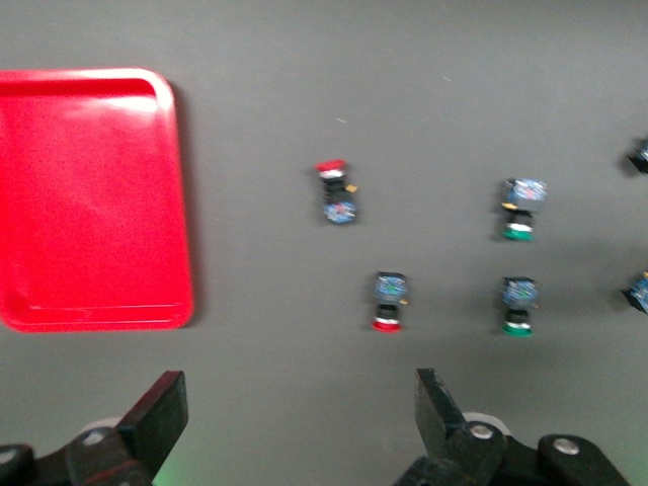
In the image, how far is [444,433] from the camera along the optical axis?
11.4 centimetres

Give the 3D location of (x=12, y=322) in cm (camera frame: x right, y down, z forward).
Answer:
(-42.6, 10.2, 52.7)

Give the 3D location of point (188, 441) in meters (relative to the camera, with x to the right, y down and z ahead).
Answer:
(-0.211, 0.297, 0.594)

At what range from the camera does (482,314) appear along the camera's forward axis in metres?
0.555

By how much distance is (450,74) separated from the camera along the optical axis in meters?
0.494

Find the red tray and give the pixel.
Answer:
[92,201]

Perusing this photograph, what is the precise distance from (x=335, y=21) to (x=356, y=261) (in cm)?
30.7

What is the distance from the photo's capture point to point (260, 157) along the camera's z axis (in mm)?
515

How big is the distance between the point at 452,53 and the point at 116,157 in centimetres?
45.2

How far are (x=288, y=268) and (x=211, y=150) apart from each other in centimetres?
18.7

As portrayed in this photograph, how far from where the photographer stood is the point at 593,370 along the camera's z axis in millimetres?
569

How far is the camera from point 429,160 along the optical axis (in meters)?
0.515

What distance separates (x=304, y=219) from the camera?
0.531 m

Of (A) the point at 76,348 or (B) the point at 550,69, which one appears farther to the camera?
(A) the point at 76,348

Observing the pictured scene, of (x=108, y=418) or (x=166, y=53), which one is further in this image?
(x=108, y=418)

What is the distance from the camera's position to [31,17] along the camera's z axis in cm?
48.3

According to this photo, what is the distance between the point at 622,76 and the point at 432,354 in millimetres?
438

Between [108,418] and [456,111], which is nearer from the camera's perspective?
[456,111]
